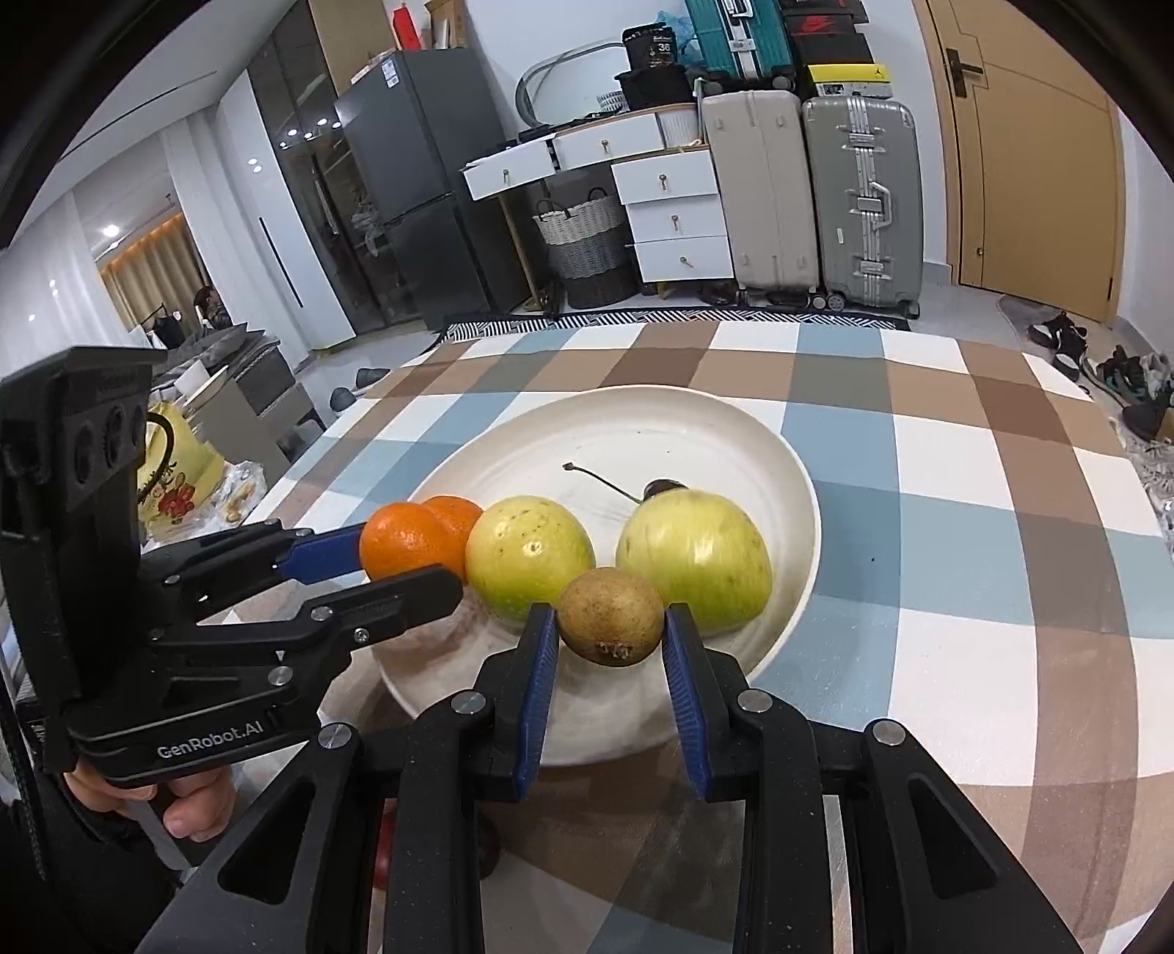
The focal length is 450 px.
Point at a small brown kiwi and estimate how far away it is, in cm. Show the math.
Location: (610, 615)
Edges: (562, 592), (659, 641)
Apparent size = sqrt((659 - 562)^2 + (641 - 592)^2) = 109 px
Physical size ≈ 2.9 cm
Depth = focal length * physical size / apparent size = 450 * 2.9 / 109 = 12.0 cm
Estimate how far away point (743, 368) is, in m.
0.286
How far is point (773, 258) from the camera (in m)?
1.251
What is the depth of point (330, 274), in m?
2.190
